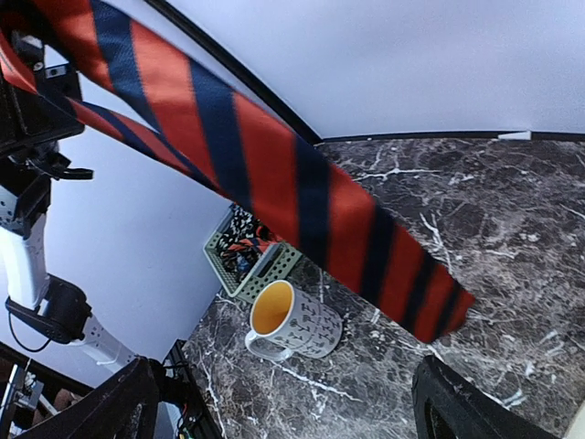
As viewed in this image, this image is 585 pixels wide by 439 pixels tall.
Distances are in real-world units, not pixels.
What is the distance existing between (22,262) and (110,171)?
0.427 meters

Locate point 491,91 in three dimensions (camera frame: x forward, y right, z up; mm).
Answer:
(398, 333, 206)

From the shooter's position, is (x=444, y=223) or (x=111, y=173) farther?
(x=111, y=173)

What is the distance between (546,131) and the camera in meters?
0.372

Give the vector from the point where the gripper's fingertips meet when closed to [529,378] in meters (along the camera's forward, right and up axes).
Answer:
(0.137, 0.259, -0.115)

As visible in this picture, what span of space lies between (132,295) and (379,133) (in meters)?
0.762

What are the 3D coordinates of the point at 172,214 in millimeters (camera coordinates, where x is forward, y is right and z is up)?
(782, -291, 15)

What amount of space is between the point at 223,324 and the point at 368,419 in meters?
0.452

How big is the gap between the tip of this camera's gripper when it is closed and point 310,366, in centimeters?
41.5

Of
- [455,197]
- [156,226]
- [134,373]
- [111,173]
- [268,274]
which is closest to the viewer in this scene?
[134,373]

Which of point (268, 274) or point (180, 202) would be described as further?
point (180, 202)

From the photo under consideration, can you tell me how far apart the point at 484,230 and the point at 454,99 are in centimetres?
24.8

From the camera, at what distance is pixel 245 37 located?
2.169 ft

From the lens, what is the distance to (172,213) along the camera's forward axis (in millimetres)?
782

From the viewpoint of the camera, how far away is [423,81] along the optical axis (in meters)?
0.484

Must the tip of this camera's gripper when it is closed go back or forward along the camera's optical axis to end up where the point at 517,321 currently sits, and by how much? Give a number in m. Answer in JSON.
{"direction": "forward", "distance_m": 0.182}

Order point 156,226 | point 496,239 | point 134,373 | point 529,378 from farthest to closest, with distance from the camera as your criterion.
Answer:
point 156,226 → point 496,239 → point 529,378 → point 134,373

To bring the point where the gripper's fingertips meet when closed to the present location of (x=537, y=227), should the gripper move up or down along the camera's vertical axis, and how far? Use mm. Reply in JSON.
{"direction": "up", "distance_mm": 43}

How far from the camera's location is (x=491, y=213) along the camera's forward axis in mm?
377

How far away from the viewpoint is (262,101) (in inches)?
33.42

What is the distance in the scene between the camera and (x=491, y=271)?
336mm

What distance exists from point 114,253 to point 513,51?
2.993 ft

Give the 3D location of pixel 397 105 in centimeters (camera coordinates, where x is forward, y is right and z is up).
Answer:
(58.7, 23.3, 23.6)

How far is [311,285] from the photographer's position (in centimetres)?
57.7

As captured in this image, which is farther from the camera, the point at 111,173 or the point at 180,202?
the point at 180,202

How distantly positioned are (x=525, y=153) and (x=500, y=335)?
0.277 m

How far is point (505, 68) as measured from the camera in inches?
13.40
